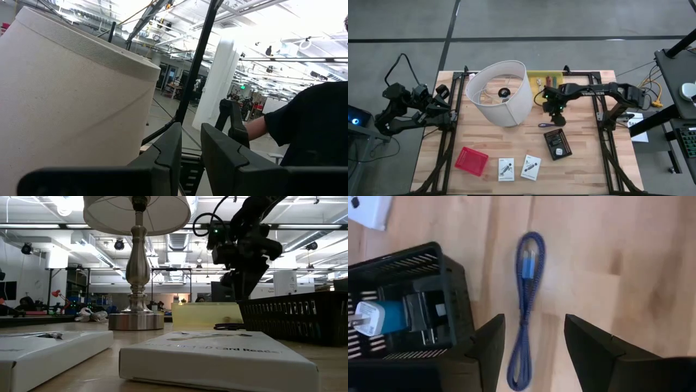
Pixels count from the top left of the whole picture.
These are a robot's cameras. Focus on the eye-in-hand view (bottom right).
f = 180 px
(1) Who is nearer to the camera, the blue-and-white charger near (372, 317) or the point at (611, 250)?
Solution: point at (611, 250)
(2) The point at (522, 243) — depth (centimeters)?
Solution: 17
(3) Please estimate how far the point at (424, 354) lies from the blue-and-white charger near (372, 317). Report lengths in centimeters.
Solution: 6
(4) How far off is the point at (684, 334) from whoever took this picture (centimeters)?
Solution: 14
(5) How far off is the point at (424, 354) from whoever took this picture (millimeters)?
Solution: 200
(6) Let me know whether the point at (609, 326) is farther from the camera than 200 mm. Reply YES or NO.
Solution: NO.
